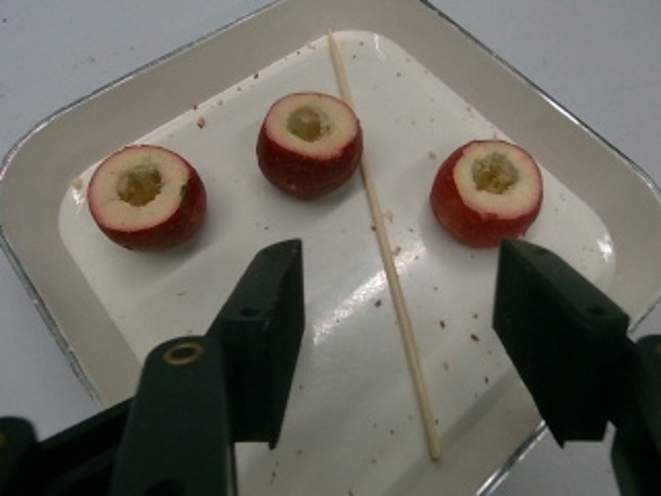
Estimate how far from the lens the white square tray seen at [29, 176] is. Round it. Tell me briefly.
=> Along the camera's viewing axis, the white square tray seen at [29, 176] is 13 cm out.
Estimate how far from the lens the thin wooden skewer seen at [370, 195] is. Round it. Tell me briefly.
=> Along the camera's viewing axis, the thin wooden skewer seen at [370, 195] is 14 cm out.
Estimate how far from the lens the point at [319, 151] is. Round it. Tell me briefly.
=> Along the camera's viewing axis, the point at [319, 151] is 12 cm out.
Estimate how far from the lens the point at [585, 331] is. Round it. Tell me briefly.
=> Along the camera's viewing axis, the point at [585, 331] is 6 cm out.
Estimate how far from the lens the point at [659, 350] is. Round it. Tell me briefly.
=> Along the camera's viewing axis, the point at [659, 350] is 6 cm out.
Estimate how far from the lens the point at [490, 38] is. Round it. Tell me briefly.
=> Along the camera's viewing axis, the point at [490, 38] is 18 cm out.
